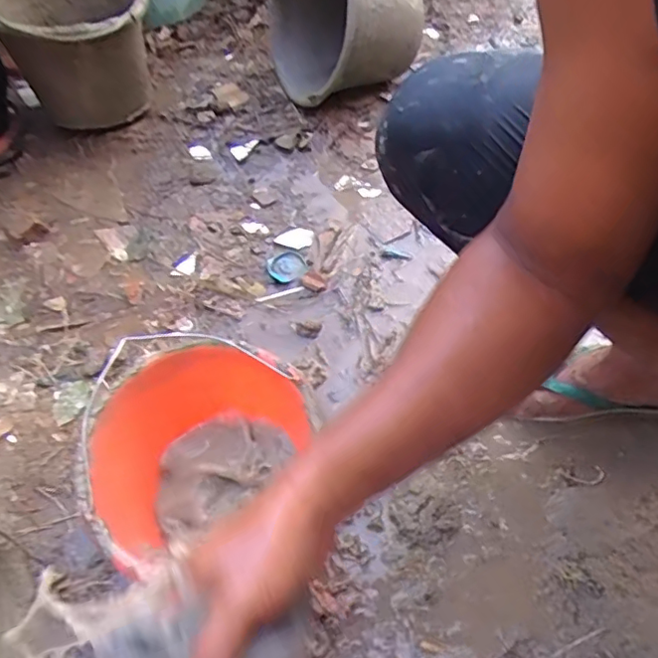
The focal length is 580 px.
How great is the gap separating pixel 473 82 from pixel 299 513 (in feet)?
1.14

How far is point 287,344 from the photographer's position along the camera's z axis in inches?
31.42

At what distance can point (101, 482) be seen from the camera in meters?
0.62

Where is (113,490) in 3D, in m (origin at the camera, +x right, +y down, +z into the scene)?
(-0.234, 0.176, 0.633)

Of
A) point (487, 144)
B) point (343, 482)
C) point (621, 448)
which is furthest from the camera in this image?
point (621, 448)

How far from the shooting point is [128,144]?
3.567 ft

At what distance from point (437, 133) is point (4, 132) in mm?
947

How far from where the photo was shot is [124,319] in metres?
0.83

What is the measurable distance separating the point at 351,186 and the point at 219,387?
49.4 centimetres

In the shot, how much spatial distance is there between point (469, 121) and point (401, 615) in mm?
471

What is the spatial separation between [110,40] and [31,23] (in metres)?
0.14

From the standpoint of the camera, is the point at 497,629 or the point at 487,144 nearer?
the point at 487,144

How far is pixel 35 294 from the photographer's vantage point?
0.88m

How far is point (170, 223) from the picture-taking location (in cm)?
94.4

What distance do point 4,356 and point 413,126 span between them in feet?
2.16

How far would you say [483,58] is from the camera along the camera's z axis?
467 mm

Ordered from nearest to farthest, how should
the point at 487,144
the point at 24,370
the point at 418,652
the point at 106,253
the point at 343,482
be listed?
1. the point at 343,482
2. the point at 487,144
3. the point at 418,652
4. the point at 24,370
5. the point at 106,253

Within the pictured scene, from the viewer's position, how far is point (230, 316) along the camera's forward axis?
83.7cm

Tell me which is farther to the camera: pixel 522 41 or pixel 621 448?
pixel 522 41

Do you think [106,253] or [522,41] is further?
[522,41]

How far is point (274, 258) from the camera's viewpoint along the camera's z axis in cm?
89.8

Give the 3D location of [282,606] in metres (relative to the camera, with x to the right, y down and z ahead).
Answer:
(-0.028, 0.168, 0.352)

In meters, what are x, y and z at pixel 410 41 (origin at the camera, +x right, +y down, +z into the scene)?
(0.155, -0.552, 1.118)
